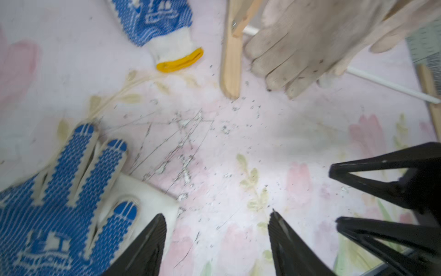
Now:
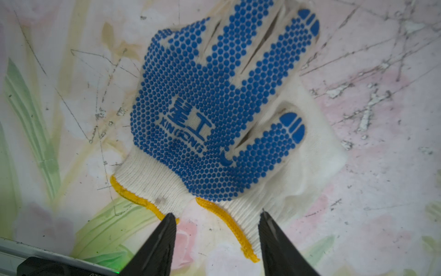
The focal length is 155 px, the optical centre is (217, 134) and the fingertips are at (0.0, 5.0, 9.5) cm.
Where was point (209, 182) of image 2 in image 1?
out of view
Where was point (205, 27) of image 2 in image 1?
[35, 182]
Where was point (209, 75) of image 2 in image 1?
[49, 208]
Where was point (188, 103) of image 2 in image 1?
[43, 232]
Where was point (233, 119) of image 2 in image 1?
[78, 228]
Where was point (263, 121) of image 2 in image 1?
[102, 219]
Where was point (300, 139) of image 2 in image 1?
[134, 216]
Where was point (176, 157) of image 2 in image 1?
out of view
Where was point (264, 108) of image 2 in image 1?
[97, 211]
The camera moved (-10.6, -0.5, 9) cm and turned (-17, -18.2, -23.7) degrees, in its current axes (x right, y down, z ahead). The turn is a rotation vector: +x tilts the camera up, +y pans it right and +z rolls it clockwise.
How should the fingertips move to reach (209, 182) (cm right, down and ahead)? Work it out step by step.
Same point in image 1: out of view, so can't triangulate
Depth by eye ≈ 12.8 cm
Right of the camera ≈ -0.7 cm
Down from the camera ≈ 3.7 cm
From the fingertips = (right, down, depth) - fingertips = (-0.7, 3.7, 12.8) - (0.0, 5.0, 9.5) = (-0.7, -1.3, 3.3) cm
Between the fingers? no
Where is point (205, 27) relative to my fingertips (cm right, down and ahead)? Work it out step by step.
Same point in image 1: (35, 182)
Lens distortion: small
Corrected for the turn = (35, 182) rotated by (17, 18.2, 23.7) degrees = (125, 80)
Disparity in x = 125 - 205 = -80 px
Pixels from centre = 125 - 217 = -92 px
Depth = (focal length * move right - pixels from centre * move ahead) / disparity = (155 * (-10.6) - (-92) * 9) / (-80) = (-1643 - (-828)) / (-80) = -815 / (-80) = 10.2 cm
Right of the camera ≈ -0.8 cm
Down from the camera ≈ -6.5 cm
From the fingertips = (right, down, depth) - fingertips = (-0.8, -6.5, 10.2) - (0.0, 5.0, 9.5) = (-0.8, -11.5, 0.7) cm
Between the fingers? no
